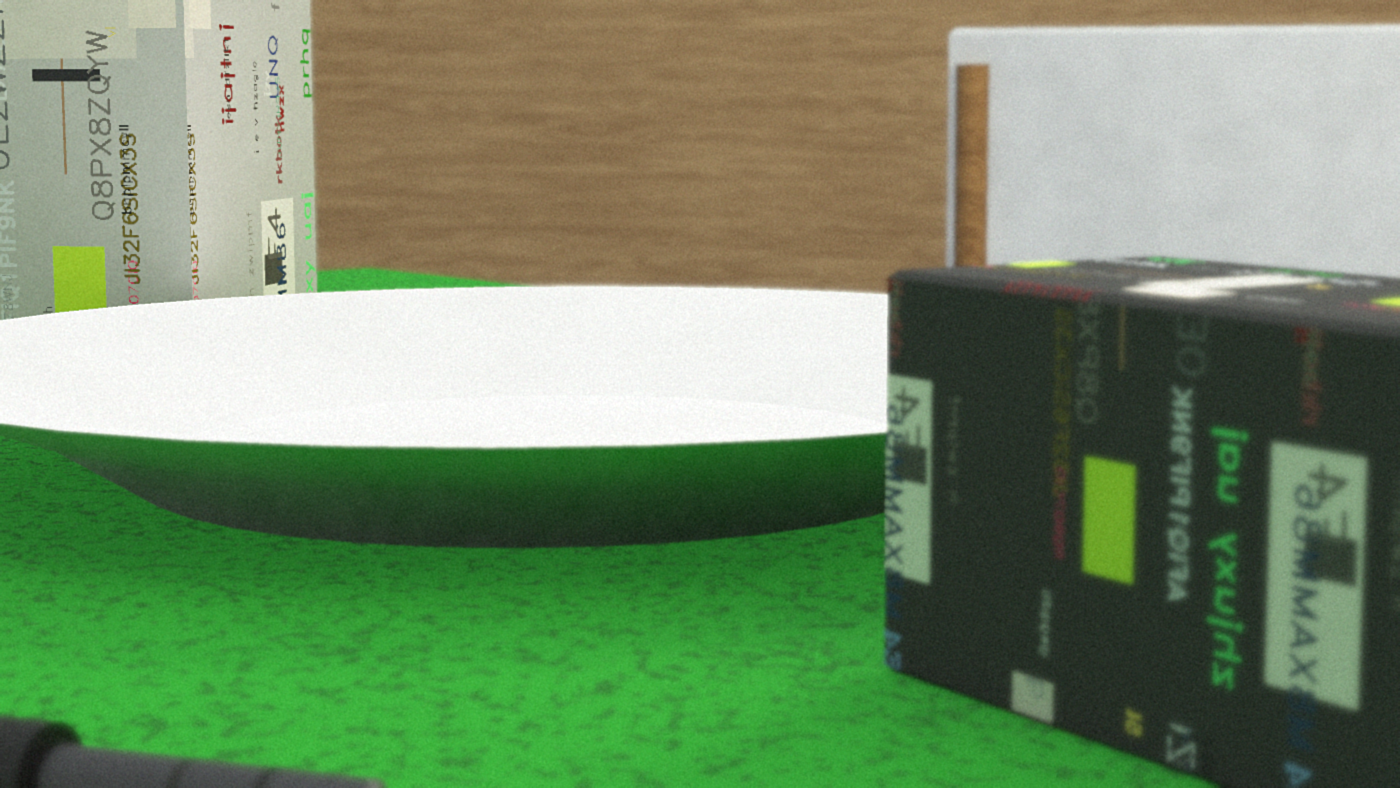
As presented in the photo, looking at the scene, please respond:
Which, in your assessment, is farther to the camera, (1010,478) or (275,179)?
(275,179)

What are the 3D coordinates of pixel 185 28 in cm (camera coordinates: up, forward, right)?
(6.8, 44.3, -9.6)

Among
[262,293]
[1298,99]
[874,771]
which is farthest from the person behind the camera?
[1298,99]

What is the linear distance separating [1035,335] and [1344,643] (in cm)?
4.5

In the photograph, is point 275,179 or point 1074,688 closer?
point 1074,688

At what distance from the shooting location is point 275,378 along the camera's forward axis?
1.380ft

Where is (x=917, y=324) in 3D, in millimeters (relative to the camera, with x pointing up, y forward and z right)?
(7, 237, 22)

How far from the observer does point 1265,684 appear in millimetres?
199

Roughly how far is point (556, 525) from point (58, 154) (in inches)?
7.48

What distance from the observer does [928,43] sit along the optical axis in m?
3.83

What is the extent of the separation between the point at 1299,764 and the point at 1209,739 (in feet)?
0.04

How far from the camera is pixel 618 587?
0.29 m

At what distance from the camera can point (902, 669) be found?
0.798ft

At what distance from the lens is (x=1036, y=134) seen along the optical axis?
197.8cm

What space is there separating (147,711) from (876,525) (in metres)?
0.12

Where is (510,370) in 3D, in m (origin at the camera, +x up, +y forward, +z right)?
(0.004, 0.439, -0.035)

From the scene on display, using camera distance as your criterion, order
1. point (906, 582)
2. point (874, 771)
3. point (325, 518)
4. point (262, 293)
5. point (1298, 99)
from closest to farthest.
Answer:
point (874, 771)
point (906, 582)
point (325, 518)
point (262, 293)
point (1298, 99)

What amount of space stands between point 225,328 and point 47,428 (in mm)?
154

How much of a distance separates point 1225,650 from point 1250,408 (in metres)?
0.02

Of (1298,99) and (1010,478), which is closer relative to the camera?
(1010,478)

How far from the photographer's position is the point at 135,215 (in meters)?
0.45

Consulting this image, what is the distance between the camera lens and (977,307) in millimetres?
229

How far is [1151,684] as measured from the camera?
0.693ft
